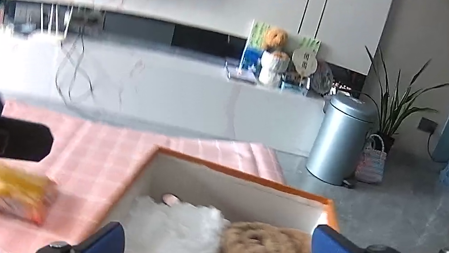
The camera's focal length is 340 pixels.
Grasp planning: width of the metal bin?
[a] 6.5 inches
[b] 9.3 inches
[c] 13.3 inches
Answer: b
